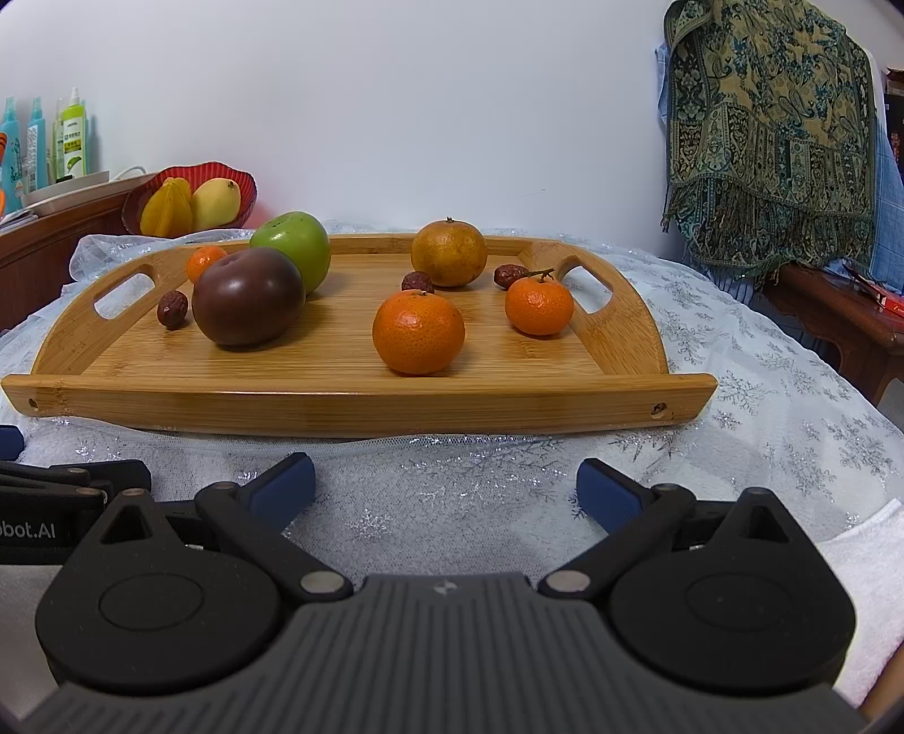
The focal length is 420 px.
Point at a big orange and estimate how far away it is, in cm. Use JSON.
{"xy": [418, 330], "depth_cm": 18.5}
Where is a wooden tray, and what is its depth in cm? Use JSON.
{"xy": [318, 380], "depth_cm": 15.8}
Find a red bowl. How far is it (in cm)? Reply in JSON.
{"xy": [205, 169], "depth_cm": 57.7}
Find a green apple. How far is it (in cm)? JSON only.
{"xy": [293, 233], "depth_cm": 25.1}
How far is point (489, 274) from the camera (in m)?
0.34
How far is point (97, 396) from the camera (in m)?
0.15
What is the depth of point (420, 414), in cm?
16.2
